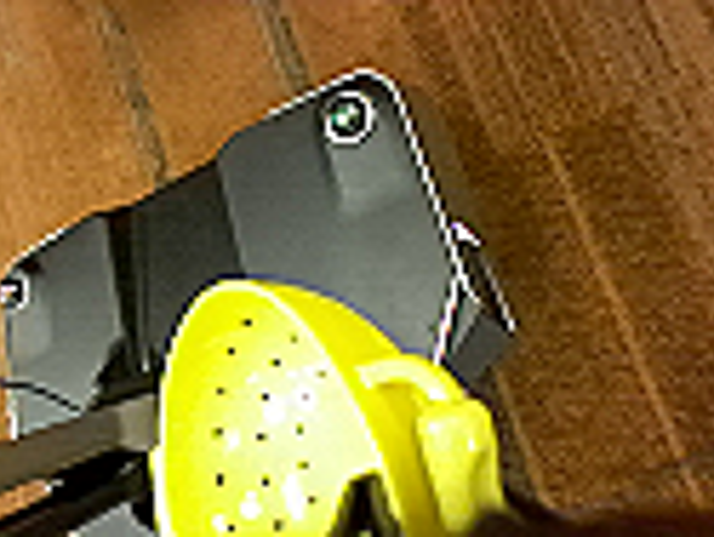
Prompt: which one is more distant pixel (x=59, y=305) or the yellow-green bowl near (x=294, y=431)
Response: pixel (x=59, y=305)

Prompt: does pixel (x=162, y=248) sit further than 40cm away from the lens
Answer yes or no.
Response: yes

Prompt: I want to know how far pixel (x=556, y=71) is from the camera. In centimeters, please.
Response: 72.0cm

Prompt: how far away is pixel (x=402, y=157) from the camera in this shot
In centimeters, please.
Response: 50.1cm

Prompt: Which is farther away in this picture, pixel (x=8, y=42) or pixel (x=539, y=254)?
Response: pixel (x=8, y=42)

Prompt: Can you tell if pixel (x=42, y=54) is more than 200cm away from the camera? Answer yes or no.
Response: no

